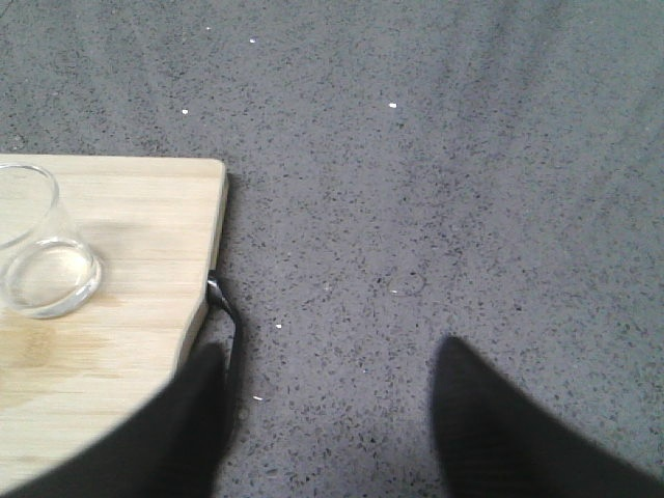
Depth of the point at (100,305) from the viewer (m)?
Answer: 0.250 meters
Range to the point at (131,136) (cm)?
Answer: 35.1 centimeters
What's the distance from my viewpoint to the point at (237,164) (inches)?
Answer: 13.3 inches
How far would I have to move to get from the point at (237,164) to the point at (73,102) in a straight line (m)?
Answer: 0.138 meters
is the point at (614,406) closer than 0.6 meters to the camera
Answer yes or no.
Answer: yes
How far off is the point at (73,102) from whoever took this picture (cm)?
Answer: 37.2 centimeters
